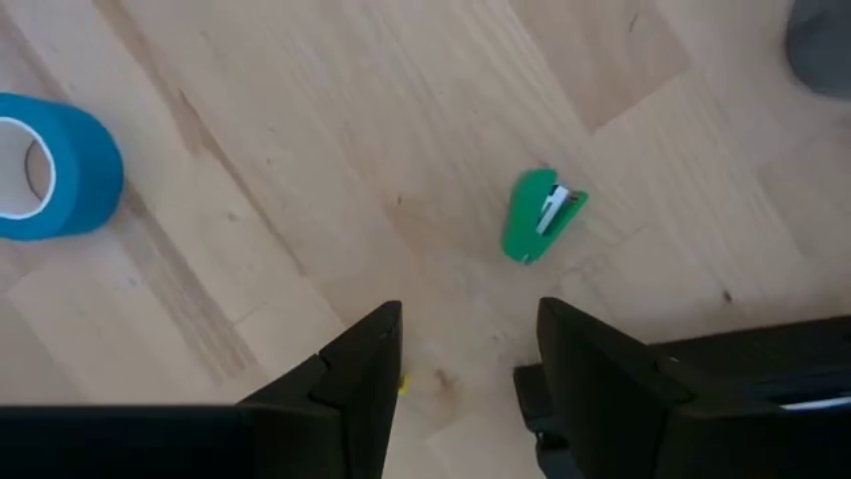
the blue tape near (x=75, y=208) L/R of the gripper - left
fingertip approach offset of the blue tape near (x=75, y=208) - 0.081 meters
